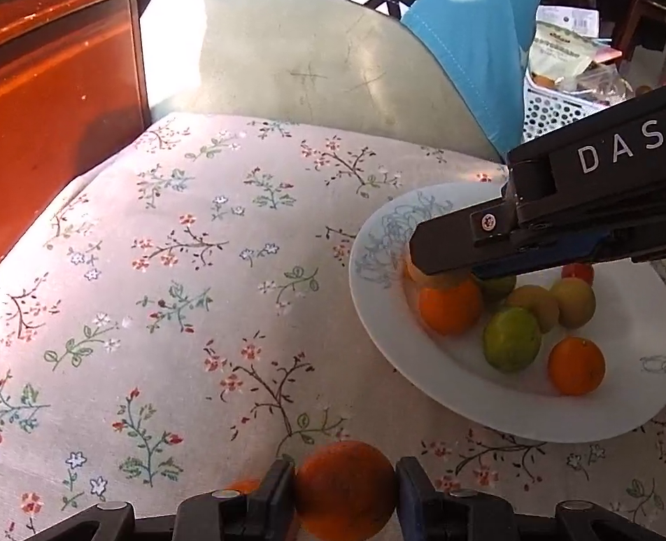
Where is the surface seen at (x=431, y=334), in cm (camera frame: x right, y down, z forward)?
(5.1, 3.2, 26.4)

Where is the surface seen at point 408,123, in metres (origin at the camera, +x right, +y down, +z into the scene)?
(0.060, -0.121, 0.412)

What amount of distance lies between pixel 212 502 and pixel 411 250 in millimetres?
114

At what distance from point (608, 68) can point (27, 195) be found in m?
1.24

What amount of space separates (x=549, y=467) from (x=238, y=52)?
0.38 metres

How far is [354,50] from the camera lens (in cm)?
38.6

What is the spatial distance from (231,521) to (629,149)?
11.2 centimetres

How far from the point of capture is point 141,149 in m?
0.41

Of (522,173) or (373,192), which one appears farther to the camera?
(373,192)

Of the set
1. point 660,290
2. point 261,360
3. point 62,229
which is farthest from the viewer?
point 62,229

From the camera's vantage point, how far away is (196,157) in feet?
1.31

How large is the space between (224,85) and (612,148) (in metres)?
0.40

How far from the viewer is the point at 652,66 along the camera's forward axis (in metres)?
2.11

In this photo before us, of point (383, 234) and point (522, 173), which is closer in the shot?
point (522, 173)

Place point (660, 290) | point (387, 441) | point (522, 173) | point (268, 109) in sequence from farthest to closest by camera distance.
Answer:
1. point (268, 109)
2. point (660, 290)
3. point (387, 441)
4. point (522, 173)

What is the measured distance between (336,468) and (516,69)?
33.8 cm

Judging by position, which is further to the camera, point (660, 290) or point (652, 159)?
point (660, 290)

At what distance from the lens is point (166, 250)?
0.32 m

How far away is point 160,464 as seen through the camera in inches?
8.29

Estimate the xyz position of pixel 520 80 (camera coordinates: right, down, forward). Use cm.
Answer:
(14.3, -15.2, 37.0)

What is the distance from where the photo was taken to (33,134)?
0.32m

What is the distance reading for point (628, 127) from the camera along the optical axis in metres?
0.09

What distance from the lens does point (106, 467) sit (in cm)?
20.6
